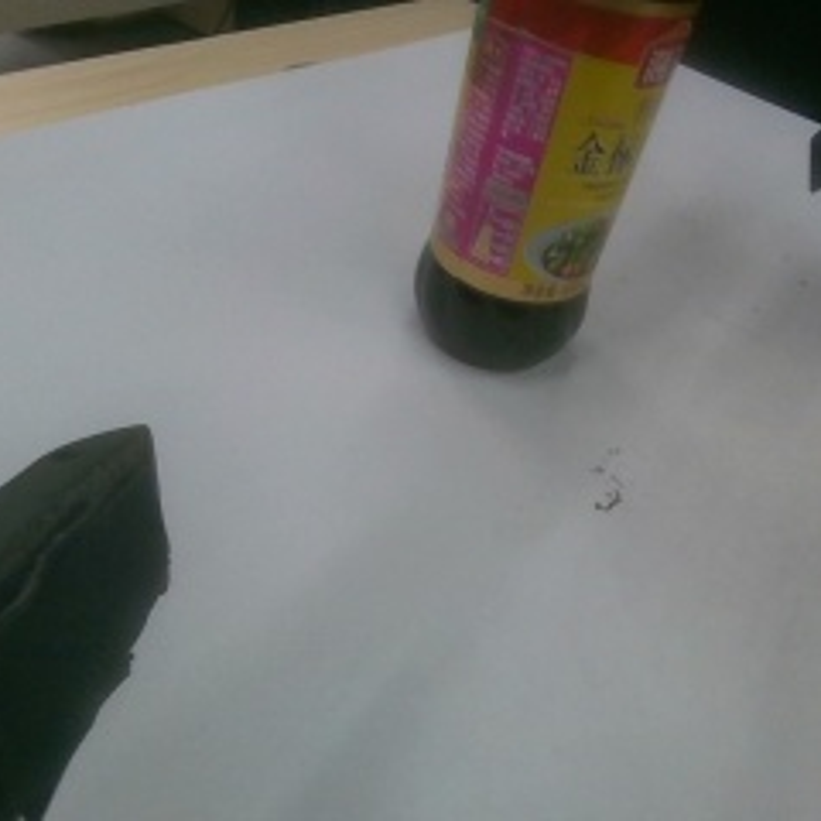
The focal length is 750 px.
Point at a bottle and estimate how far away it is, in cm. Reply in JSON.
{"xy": [569, 59], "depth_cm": 19.5}
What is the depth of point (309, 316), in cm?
28.3
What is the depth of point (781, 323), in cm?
33.9
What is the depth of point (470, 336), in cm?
26.4
